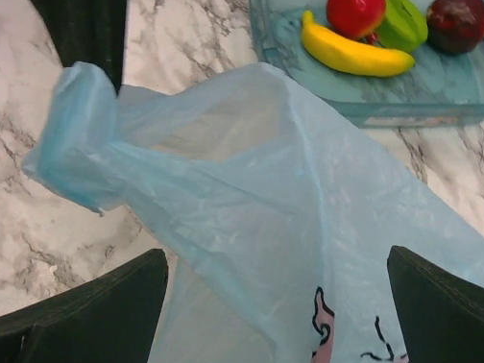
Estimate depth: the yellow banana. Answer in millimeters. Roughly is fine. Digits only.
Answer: 464
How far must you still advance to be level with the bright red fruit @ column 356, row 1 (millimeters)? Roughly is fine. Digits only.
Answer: 400
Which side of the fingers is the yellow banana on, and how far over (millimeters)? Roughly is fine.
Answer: right by 75
